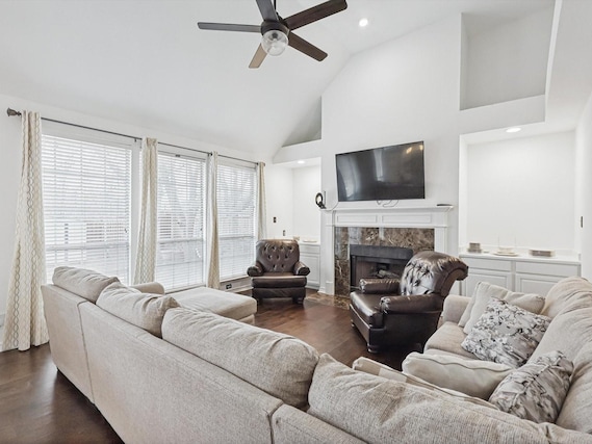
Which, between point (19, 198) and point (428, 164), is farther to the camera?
point (428, 164)

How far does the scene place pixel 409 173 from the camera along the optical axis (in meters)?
4.28

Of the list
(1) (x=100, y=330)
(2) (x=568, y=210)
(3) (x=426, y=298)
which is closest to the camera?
(1) (x=100, y=330)

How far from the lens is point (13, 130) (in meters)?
2.97

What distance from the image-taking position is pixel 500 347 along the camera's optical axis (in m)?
1.71

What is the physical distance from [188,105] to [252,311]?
295 centimetres

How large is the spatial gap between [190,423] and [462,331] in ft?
6.61

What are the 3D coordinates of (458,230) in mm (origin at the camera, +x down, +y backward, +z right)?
(109, -3952, 2176)

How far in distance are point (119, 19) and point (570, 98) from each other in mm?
4413

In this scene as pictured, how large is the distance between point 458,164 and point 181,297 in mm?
3865

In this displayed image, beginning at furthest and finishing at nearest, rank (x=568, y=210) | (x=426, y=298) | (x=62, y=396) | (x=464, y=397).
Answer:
(x=568, y=210), (x=426, y=298), (x=62, y=396), (x=464, y=397)

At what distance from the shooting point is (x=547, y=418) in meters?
0.88

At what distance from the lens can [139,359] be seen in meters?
1.31

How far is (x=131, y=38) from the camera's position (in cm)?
301

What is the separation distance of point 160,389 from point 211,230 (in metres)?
3.74

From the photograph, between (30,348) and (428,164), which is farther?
(428,164)

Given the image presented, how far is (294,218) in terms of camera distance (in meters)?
6.44

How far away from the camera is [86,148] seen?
3.50m

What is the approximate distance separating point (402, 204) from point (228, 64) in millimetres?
3143

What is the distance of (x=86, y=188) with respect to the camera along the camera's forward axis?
3482mm

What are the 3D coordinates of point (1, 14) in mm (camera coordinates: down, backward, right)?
(-1746, -2400, -2471)

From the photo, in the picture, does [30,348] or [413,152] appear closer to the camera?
[30,348]

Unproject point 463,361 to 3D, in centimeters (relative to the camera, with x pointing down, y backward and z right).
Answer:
(56, -118, 67)
